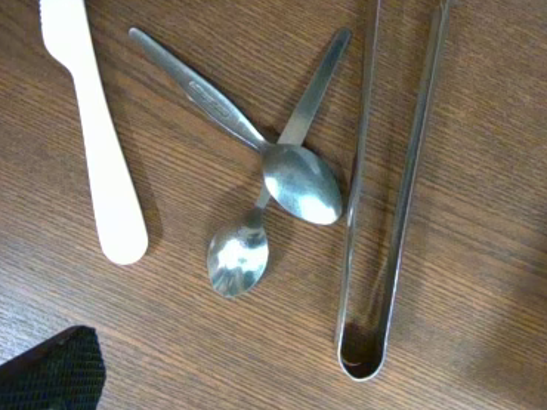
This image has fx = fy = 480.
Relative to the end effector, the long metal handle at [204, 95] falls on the left.
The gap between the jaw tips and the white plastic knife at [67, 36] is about 20.7 cm.
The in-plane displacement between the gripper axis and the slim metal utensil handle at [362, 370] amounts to 1.5 cm right and 11.0 cm down.
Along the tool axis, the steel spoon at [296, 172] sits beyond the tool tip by 12.9 cm.
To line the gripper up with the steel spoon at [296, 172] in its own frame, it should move 1.6 cm left and 2.1 cm down.
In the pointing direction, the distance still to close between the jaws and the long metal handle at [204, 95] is 15.3 cm.
